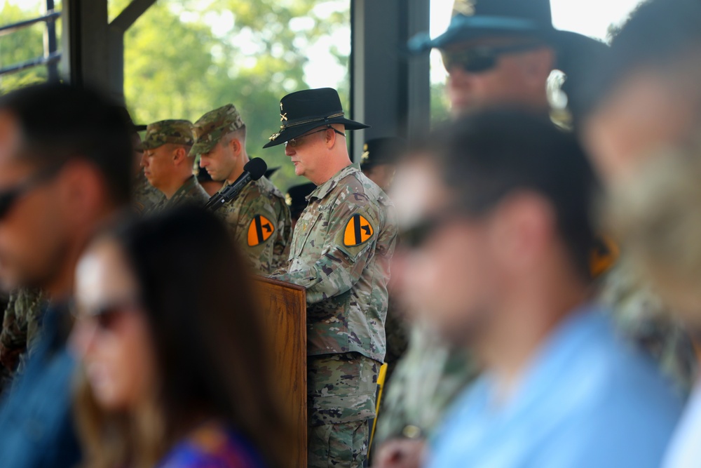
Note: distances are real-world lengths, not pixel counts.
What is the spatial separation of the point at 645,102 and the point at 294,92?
5.80 metres

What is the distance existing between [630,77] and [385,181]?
25.2 feet

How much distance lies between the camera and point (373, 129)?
1153 centimetres

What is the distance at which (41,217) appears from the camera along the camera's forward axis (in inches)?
139

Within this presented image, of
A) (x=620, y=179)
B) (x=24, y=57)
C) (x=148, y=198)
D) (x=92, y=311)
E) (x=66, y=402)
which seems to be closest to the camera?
(x=620, y=179)

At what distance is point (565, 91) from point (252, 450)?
4.44 ft

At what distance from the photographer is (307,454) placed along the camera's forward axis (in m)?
6.67

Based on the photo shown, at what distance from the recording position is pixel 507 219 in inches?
87.4

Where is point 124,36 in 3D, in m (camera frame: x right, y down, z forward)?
(-2.09, -1.83, 15.95)

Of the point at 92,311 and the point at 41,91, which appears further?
the point at 41,91

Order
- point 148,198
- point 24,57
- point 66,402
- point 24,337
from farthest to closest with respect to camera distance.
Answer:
point 24,57 → point 148,198 → point 24,337 → point 66,402

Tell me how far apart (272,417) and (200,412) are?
111 millimetres

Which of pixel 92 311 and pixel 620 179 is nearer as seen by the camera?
pixel 620 179

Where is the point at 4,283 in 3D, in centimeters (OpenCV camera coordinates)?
(-77, 11, 385)

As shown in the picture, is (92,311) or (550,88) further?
(550,88)

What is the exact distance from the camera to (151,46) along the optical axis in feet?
110

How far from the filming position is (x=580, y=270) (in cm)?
227

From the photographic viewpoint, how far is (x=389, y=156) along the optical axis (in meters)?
10.1

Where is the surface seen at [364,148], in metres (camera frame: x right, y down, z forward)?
(0.09, -0.53, 10.59)

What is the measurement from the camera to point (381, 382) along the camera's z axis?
25.9 ft

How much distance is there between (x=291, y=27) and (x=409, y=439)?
2829 centimetres

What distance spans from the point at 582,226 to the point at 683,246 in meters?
0.48

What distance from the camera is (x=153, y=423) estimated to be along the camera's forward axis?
7.98 ft
